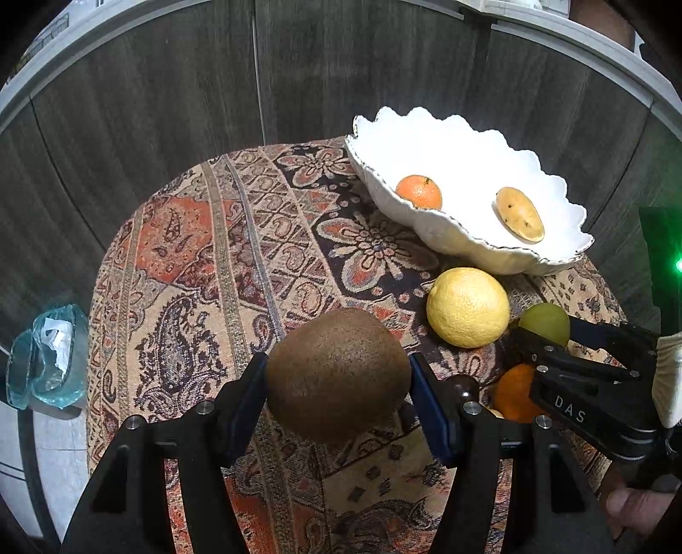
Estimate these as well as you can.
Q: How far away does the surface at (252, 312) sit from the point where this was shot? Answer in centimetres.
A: 18.7 centimeters.
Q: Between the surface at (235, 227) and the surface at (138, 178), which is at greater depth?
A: The surface at (138, 178).
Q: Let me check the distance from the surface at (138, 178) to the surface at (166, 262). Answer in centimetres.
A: 28.7 centimeters.
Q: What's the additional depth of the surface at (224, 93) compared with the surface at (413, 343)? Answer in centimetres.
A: 11.7 centimeters.
